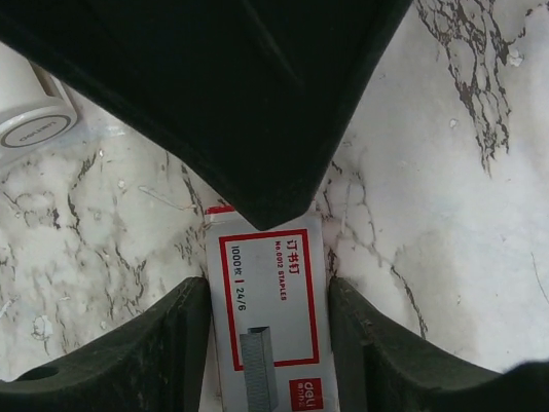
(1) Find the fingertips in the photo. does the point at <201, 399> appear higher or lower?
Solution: lower
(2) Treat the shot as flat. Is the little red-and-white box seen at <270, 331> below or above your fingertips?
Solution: below
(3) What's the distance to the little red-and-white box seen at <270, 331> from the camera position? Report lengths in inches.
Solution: 5.5 in
